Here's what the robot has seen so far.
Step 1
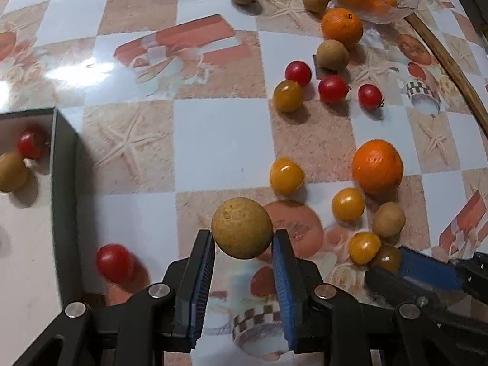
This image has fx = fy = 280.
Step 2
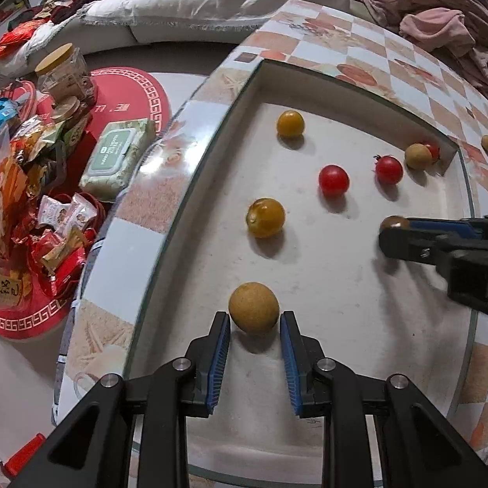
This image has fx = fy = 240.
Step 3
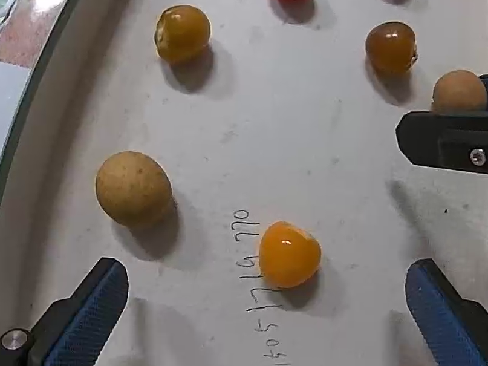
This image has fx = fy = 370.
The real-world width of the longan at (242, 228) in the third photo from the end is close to 2.5 cm.
